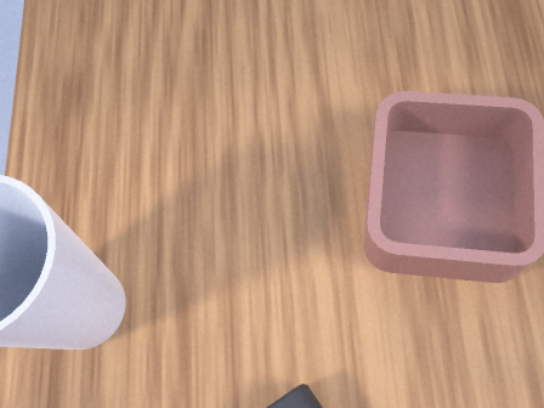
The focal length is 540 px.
The tray at pixel 457,187 — depth? approx. 0.313 m
Camera distance of point 351,317? approx. 0.293 m
Which is more close to camera, point 364,33 or point 299,327? point 299,327
Need depth of point 52,75 from the camera. approx. 0.376 m
For this image, determine the depth of point 98,140. approx. 0.353 m
How far are the tray at pixel 457,187 and point 351,317 from each other? approx. 0.099 m
